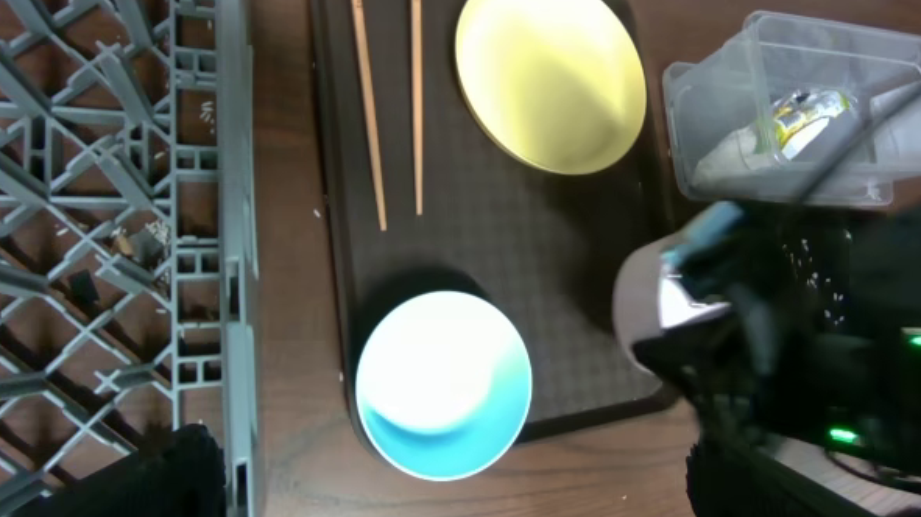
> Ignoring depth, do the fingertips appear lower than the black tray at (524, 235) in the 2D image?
Yes.
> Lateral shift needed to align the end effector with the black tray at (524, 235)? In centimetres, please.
It comes to 6 centimetres to the right.
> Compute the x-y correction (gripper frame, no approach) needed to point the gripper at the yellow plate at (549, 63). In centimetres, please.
It's 8 centimetres to the right and 5 centimetres up.
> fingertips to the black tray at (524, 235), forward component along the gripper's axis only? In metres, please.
Looks like 0.32 metres.
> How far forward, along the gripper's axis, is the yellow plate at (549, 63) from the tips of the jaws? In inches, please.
16 inches forward.
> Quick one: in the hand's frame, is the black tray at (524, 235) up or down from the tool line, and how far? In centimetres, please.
The up/down offset of the black tray at (524, 235) from the tool axis, in the gripper's frame, is 8 centimetres down.
